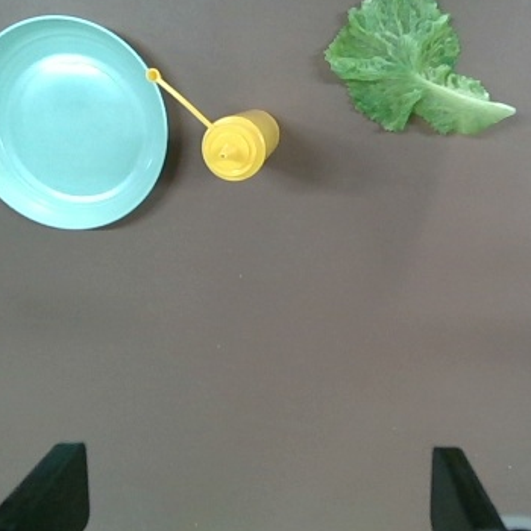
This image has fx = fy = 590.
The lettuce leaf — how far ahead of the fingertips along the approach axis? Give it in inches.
roughly 15in
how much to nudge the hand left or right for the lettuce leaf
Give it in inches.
right 4in
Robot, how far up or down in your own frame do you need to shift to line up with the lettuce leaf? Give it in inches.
up 8in
